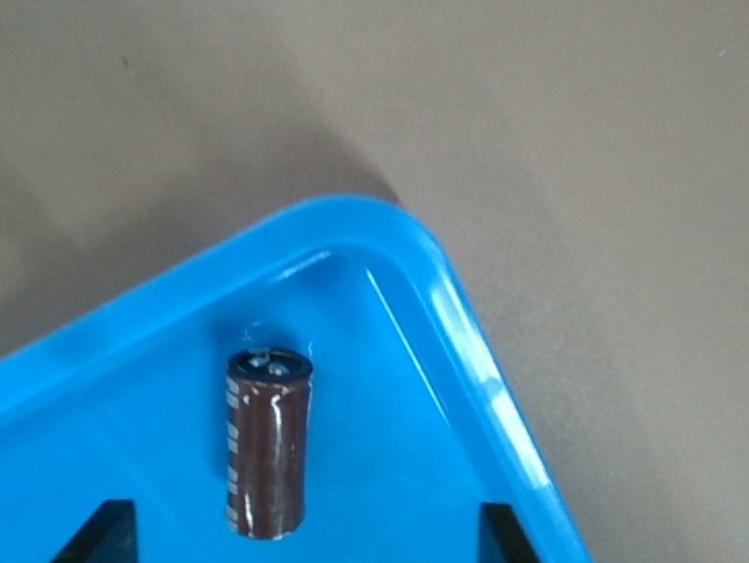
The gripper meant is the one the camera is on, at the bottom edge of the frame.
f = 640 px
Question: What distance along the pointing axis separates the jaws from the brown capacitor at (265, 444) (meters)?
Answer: 0.048

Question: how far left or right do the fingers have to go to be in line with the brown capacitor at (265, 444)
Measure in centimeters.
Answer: left by 1.7

